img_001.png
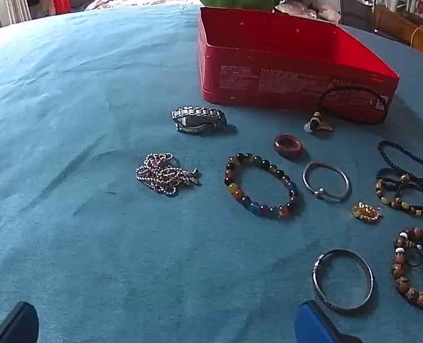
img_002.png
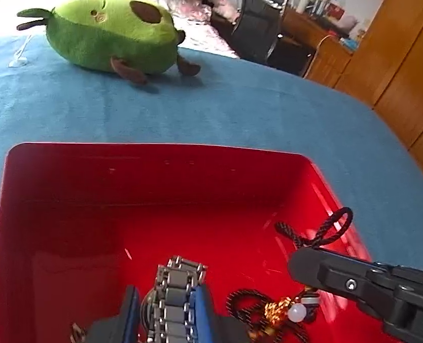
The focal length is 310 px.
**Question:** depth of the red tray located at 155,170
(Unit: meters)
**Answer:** around 0.234 meters

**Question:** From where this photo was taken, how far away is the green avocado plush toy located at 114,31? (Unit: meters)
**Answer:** around 0.351 meters

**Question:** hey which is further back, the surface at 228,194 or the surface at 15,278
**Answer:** the surface at 228,194

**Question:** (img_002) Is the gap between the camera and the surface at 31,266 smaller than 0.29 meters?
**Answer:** yes

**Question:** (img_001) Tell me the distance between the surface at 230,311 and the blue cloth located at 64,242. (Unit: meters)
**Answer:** around 0.128 meters

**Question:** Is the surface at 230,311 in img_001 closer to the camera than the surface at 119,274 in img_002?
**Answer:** yes

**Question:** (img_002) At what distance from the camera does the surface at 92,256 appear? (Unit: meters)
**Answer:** around 0.209 meters

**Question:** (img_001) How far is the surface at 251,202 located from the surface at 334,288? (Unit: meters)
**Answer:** around 0.092 meters

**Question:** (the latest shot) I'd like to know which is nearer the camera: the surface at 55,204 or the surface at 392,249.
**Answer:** the surface at 55,204

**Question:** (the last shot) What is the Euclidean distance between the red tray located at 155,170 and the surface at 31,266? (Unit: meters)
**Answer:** around 0.116 meters

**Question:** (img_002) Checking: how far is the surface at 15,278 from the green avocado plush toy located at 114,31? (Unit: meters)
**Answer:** around 0.310 meters

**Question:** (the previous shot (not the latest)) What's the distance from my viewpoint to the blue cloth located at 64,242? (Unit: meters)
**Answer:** around 0.205 meters

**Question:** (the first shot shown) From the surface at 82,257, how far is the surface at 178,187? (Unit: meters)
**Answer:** around 0.096 meters

